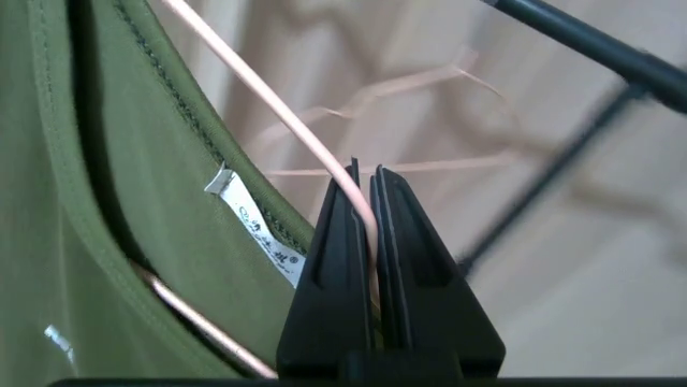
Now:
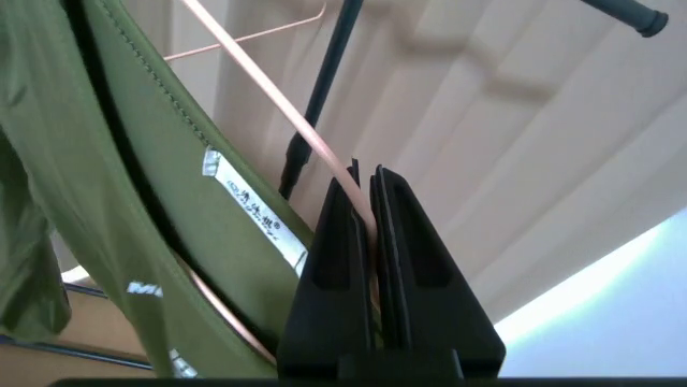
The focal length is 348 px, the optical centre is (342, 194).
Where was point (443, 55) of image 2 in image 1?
[616, 208]
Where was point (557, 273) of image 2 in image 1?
out of view
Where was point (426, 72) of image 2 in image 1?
[591, 220]
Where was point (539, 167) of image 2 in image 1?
out of view
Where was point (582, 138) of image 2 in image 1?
out of view
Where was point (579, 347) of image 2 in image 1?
out of view
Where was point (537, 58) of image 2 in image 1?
out of view
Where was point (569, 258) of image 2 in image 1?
out of view
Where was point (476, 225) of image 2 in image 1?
out of view
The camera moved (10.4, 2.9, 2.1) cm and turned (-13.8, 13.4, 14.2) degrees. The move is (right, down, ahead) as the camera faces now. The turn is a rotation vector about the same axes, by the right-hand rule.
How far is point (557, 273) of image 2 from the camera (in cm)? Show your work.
Same point in image 1: out of view, so can't triangulate
Estimated depth: about 86.6 cm
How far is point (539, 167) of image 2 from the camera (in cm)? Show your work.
Same point in image 1: out of view, so can't triangulate
Estimated depth: about 68.0 cm
